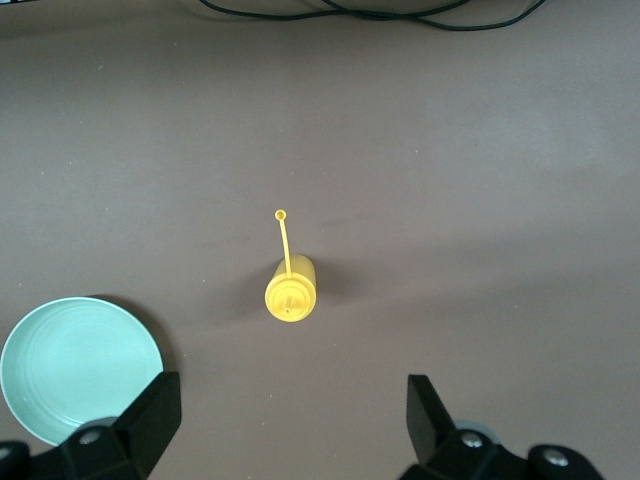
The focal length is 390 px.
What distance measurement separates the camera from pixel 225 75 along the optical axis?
479 millimetres

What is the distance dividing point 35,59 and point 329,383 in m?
0.550

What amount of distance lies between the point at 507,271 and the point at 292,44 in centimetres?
40.2

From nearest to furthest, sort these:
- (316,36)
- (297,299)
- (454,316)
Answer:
(297,299) < (316,36) < (454,316)

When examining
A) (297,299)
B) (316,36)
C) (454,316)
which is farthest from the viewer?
(454,316)

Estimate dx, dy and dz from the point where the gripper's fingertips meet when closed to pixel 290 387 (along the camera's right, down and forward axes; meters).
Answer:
(-0.032, 0.135, 0.352)

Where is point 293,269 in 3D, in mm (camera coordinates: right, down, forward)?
(-29, 28, 386)

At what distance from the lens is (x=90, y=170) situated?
0.483 metres

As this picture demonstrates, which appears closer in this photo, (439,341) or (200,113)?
(200,113)

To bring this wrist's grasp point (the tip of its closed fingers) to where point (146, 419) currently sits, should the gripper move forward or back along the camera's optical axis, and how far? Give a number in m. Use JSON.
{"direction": "back", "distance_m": 0.043}

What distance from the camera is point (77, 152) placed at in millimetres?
481

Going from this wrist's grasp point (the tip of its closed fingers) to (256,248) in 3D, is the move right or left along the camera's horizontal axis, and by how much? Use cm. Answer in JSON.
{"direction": "left", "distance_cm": 7.4}

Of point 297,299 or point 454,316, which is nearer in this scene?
point 297,299

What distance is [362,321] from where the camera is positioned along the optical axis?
51.0 cm

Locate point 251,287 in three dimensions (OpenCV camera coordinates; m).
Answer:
(-0.092, 0.060, 0.502)

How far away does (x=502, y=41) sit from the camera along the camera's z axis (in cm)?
48.6

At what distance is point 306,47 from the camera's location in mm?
479

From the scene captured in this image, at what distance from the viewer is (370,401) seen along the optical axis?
1.706 ft

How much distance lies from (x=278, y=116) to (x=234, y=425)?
0.411m

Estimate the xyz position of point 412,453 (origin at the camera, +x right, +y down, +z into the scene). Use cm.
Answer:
(12.4, 29.2, 52.9)

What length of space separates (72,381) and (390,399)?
1.376 ft

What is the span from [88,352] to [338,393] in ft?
1.086

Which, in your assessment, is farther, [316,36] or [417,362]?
[417,362]

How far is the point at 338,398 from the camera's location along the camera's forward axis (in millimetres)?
519

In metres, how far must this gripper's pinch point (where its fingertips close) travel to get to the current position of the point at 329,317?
0.348

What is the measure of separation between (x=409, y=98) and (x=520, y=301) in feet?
0.999

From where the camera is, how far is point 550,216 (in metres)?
0.507
